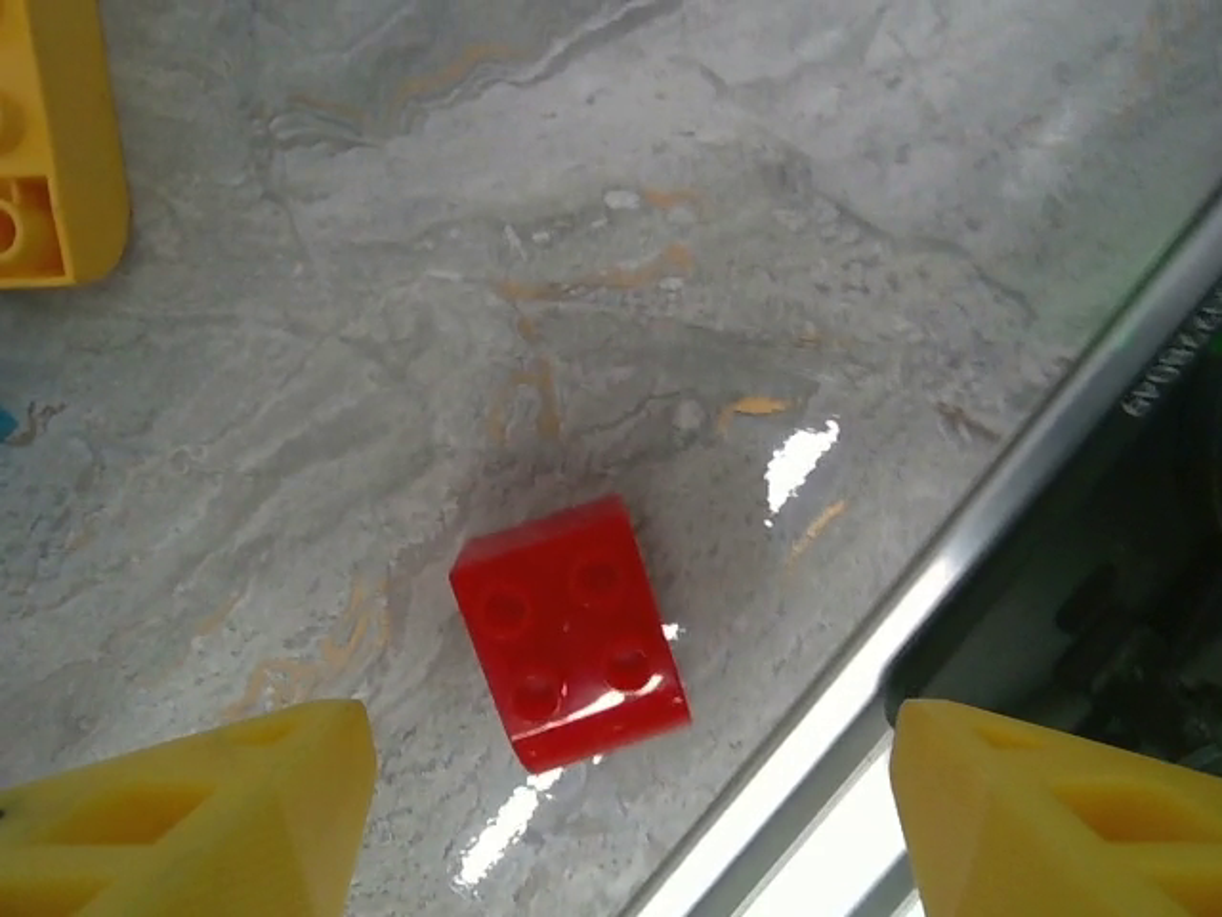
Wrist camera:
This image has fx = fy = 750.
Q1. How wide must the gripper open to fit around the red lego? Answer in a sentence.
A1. The breadth of the red lego is about 31 mm.

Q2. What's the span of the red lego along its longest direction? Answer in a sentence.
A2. The longest measurement of the red lego is around 44 mm.

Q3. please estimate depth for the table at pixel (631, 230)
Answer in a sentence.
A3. The z-distance from the camera to the table is 136 mm.

